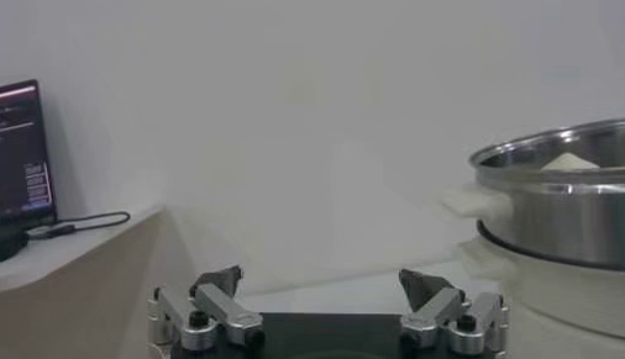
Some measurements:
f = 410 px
1. So how far away from us is the spot at x=263, y=230 in this picture?
74.2 centimeters
2. Looking at this photo, what's the depth of the spot at x=348, y=278?
73.3 centimeters
3. How far into the scene is the spot at x=138, y=8, counting from the camera?
70.7 centimeters
4. depth from camera for the spot at x=172, y=264
76.3 centimeters
